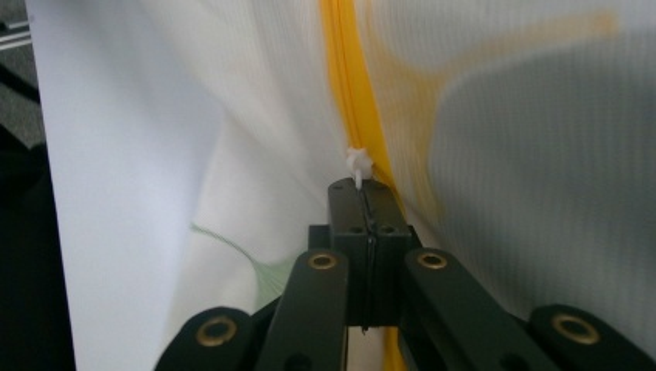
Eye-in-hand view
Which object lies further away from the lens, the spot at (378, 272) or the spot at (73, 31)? My answer is the spot at (73, 31).
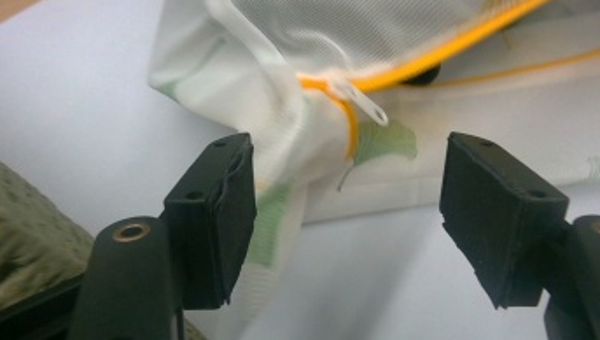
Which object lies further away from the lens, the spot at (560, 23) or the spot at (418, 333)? My answer is the spot at (560, 23).
